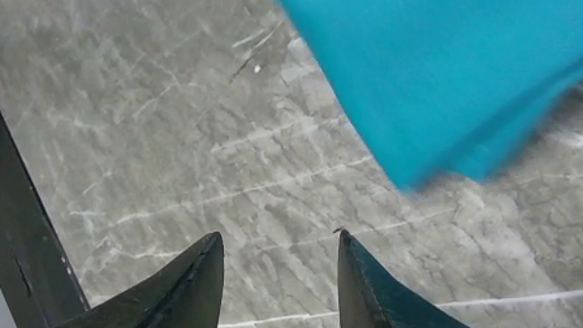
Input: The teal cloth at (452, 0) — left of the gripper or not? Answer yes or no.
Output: No
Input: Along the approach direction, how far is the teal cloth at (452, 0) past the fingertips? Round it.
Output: The teal cloth at (452, 0) is 11 cm ahead.
